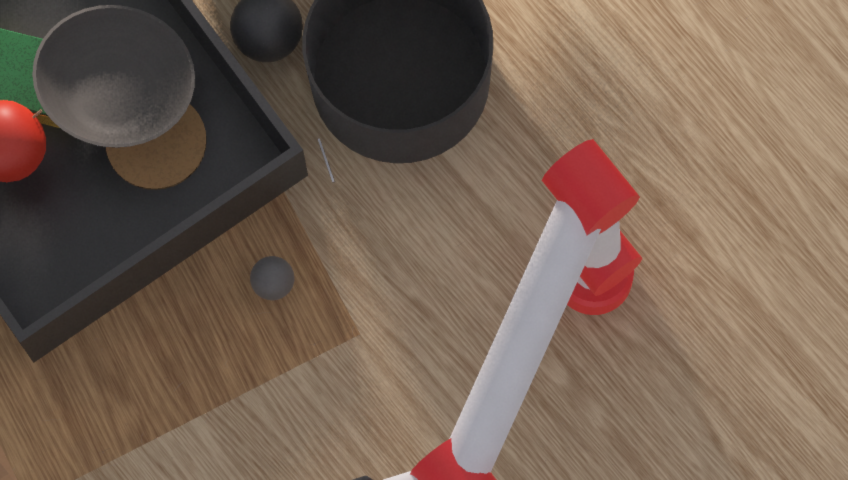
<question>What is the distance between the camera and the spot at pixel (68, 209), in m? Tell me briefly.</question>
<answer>The spot at pixel (68, 209) is at a depth of 2.44m.</answer>
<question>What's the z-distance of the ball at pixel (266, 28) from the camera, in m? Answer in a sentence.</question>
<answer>From the viewpoint of this photo, the ball at pixel (266, 28) is 2.43m away.</answer>
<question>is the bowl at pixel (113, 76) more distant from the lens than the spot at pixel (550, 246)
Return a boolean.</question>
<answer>true</answer>
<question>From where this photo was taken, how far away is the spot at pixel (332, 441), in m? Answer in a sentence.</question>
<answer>From the viewpoint of this photo, the spot at pixel (332, 441) is 2.38m away.</answer>
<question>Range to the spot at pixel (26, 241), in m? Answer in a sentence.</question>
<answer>The z-distance from the camera to the spot at pixel (26, 241) is 2.44m.</answer>
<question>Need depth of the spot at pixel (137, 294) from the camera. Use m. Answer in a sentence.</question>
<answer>The spot at pixel (137, 294) has a depth from the camera of 2.42m.</answer>
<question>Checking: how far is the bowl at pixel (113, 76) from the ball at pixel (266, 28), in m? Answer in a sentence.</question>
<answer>Taking depth into account, the bowl at pixel (113, 76) and the ball at pixel (266, 28) are 0.15m apart.</answer>
